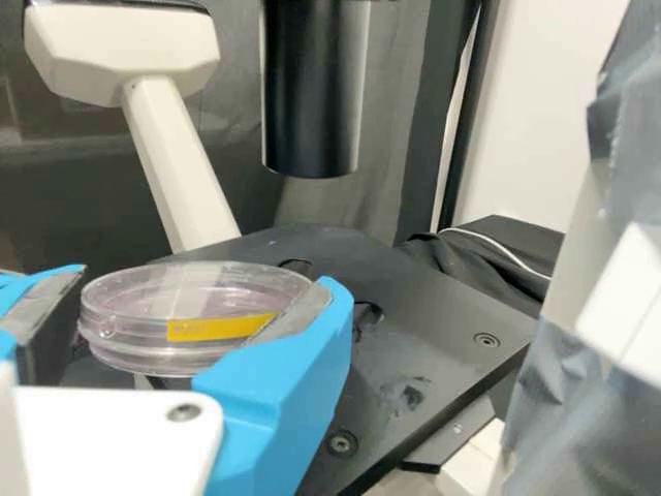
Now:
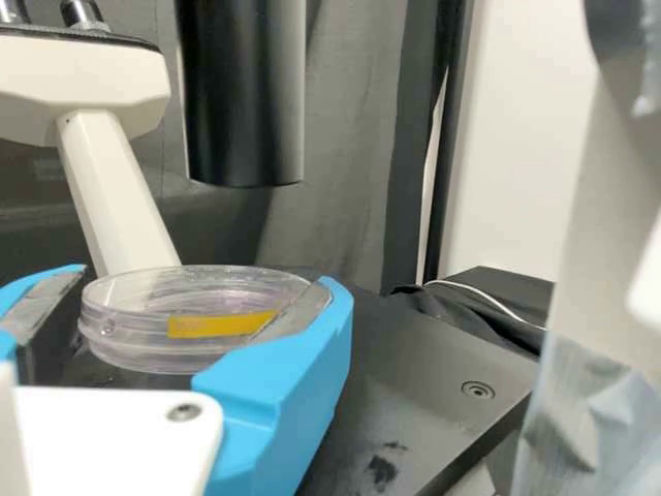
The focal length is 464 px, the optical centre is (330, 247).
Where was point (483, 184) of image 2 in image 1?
[505, 135]
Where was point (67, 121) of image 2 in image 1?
[133, 87]
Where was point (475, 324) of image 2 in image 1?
[486, 273]
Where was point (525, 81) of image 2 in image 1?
[555, 31]
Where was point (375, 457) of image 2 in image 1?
[408, 386]
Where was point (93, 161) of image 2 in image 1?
[158, 126]
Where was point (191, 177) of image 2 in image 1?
[267, 165]
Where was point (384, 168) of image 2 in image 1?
[407, 114]
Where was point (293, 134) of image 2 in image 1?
[352, 134]
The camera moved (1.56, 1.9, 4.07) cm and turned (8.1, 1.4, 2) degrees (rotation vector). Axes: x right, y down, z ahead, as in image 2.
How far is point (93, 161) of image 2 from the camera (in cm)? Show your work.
In image 1: (158, 126)
Lens distortion: small
Corrected for the turn = (158, 126) rotated by (-8.1, -1.4, -2) degrees = (147, 199)
Parallax in x = 147 - 93 = 54 px
Pixels from centre = 147 - 330 = -183 px
Depth = (focal length × move right - pixels from centre × move ahead) / parallax = (464 × 1.56 - (-183) × 4.07) / 54 = (723.84 - (-744.81)) / 54 = 1468.65 / 54 = 27.2 cm
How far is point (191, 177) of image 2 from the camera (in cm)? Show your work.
In image 1: (267, 165)
Lens distortion: small
Corrected for the turn = (267, 165) rotated by (-8.1, -1.4, -2) degrees = (255, 234)
Parallax in x = 255 - 191 = 64 px
Pixels from centre = 255 - 330 = -75 px
Depth = (focal length × move right - pixels from centre × move ahead) / parallax = (464 × 1.56 - (-75) × 4.07) / 64 = (723.84 - (-305.25)) / 64 = 1029.09 / 64 = 16.1 cm
